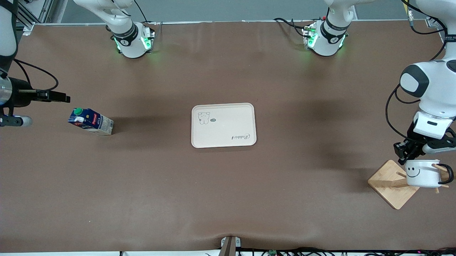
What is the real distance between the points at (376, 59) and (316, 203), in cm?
84.6
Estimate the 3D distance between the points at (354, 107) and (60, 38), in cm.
164.2
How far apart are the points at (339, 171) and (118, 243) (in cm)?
98.7
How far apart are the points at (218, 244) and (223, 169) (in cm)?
30.8
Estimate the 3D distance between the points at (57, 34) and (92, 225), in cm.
109.5
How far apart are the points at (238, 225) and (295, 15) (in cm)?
220.9
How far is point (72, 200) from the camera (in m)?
1.03
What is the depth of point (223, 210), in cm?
100.2
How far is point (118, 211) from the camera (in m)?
1.01
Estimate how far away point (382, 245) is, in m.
0.94
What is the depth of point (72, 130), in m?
1.14
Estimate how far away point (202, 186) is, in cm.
104.1
